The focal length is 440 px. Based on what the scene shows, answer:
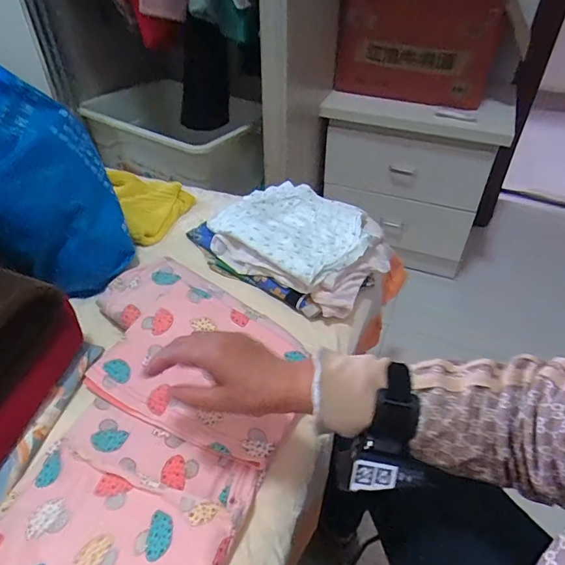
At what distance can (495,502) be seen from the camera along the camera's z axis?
0.429 meters

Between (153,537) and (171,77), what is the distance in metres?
1.139

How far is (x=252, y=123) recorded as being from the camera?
1235mm

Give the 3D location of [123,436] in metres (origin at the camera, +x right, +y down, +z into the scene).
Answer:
(-0.171, 0.166, 0.478)

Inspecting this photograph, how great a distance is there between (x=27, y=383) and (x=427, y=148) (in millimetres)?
1049

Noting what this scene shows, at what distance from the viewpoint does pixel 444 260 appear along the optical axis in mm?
1382

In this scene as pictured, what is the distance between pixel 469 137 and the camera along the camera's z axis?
44.39 inches

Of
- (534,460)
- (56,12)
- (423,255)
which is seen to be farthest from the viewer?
(423,255)

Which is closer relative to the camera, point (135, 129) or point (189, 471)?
point (189, 471)

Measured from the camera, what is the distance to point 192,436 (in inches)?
18.70

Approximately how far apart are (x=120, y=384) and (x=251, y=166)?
0.890 metres

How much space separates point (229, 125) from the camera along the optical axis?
1.277 metres

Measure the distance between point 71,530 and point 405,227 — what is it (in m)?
1.147

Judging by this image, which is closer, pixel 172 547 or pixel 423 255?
pixel 172 547

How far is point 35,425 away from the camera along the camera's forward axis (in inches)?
18.50

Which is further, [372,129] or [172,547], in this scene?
[372,129]

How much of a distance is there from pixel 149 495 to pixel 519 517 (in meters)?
0.349

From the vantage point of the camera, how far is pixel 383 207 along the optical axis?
1297 millimetres

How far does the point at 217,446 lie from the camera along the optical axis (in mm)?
467

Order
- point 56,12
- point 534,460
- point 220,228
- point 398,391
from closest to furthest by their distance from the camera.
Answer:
point 534,460 < point 398,391 < point 220,228 < point 56,12

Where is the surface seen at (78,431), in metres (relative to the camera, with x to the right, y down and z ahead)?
(-0.221, 0.161, 0.480)

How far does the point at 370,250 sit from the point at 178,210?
13.52 inches

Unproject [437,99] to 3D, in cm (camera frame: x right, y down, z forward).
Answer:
(41.6, -49.3, 119.5)
